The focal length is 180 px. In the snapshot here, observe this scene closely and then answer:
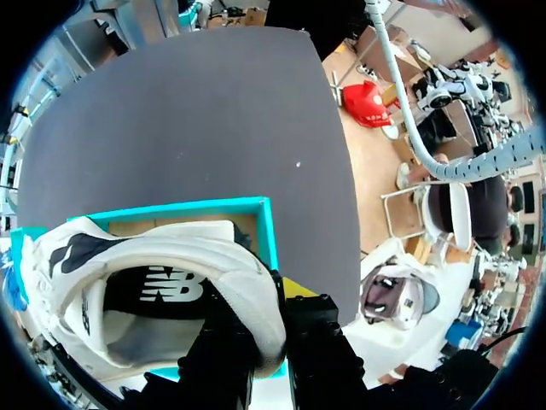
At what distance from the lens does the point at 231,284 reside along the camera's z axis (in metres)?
0.067

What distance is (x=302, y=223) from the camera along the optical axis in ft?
1.218

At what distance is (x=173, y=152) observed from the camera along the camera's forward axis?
0.334 meters

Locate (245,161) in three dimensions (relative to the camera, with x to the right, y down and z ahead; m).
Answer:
(-0.054, -0.097, 0.358)

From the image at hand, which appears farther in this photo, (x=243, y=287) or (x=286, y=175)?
(x=286, y=175)

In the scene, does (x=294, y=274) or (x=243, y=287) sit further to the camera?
(x=294, y=274)

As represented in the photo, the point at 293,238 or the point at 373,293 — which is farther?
the point at 373,293

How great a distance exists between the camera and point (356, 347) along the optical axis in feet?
2.174

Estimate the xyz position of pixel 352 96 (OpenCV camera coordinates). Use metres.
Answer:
(0.672, -0.934, 1.169)

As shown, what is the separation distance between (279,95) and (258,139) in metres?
0.140

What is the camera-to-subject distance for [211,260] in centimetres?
7.0

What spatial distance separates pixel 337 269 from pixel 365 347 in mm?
741

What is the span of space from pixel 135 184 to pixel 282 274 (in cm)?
38.1

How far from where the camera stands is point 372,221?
4.141 ft

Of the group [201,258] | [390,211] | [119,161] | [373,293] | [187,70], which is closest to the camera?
[201,258]

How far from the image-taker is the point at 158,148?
0.328 metres

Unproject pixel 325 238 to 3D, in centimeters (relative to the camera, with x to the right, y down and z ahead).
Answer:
(11.8, 6.4, 37.9)

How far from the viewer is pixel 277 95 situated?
0.380 metres

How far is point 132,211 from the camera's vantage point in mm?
189

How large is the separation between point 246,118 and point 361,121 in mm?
1346

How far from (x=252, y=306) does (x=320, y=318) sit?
3.3 cm

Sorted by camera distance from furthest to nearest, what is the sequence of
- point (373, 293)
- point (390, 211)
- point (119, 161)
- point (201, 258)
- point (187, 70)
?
point (390, 211) → point (373, 293) → point (187, 70) → point (119, 161) → point (201, 258)

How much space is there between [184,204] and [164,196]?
171mm
